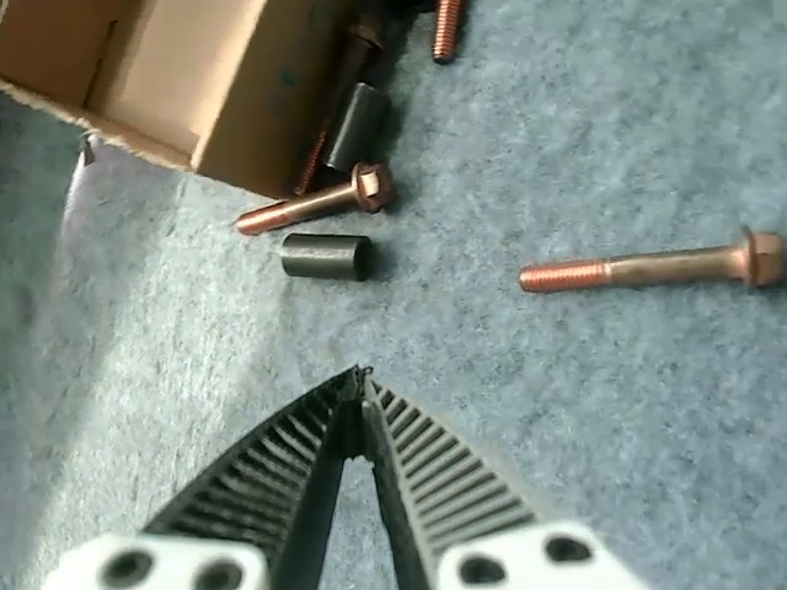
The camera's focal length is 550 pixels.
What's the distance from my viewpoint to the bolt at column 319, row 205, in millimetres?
The bolt at column 319, row 205 sits about 224 mm away.
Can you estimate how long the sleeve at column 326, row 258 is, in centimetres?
I make the sleeve at column 326, row 258 about 3.8 cm.
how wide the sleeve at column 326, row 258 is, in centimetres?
Somewhere near 1.7 cm.
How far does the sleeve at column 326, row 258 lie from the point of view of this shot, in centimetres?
I'd estimate 21.4 cm.
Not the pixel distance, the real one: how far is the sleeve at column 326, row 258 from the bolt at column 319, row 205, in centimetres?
Straight line: 2.5 cm.
